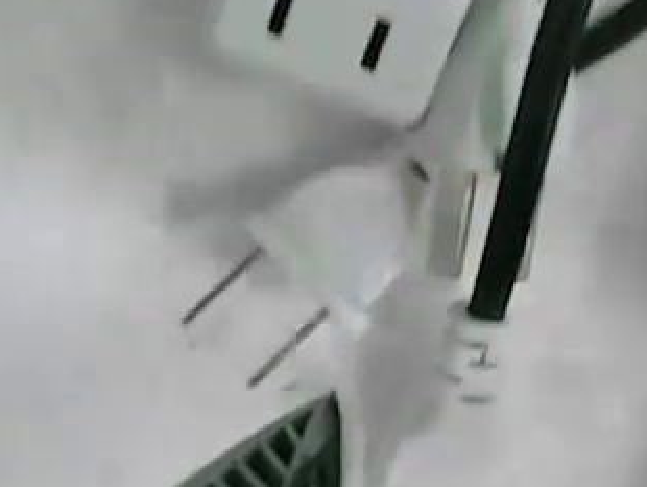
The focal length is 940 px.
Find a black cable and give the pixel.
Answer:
(533, 109)

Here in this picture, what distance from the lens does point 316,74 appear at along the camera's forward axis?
0.12 metres

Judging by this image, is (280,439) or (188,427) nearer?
(280,439)

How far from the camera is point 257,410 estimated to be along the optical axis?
155 mm

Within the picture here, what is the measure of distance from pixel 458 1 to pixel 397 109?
0.051 feet

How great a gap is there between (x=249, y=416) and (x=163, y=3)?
0.07 metres

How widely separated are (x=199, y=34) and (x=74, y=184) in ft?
0.10

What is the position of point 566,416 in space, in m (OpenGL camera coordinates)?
(0.040, -0.029, -0.154)

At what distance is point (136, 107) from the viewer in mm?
140

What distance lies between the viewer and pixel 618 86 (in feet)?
0.45

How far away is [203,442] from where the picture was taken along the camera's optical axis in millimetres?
158

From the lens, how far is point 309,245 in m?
0.14

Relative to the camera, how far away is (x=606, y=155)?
0.459ft

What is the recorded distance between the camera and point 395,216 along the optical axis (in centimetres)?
13.4

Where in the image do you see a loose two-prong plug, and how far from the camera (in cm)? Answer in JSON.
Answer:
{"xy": [334, 241], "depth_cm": 13.6}

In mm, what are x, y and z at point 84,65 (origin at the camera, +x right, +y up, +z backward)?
(-34, 25, -139)

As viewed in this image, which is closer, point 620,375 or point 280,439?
point 280,439

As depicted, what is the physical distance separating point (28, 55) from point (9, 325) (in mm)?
42

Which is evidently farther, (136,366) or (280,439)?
(136,366)
